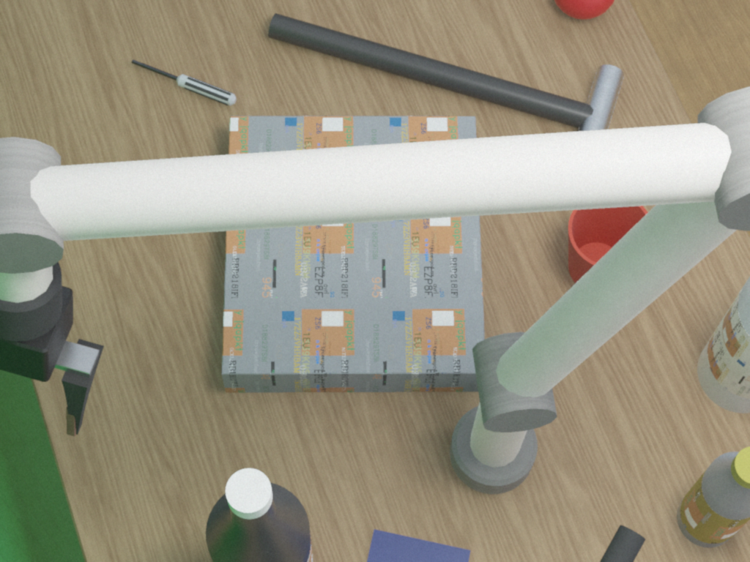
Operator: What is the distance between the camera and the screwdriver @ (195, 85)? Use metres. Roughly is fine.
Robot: 1.4
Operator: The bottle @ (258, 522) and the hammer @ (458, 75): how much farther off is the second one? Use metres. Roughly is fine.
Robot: 0.4
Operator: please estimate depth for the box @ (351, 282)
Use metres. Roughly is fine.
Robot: 1.3
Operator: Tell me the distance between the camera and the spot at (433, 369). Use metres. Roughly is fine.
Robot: 1.3
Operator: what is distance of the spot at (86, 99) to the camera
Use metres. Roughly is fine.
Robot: 1.4
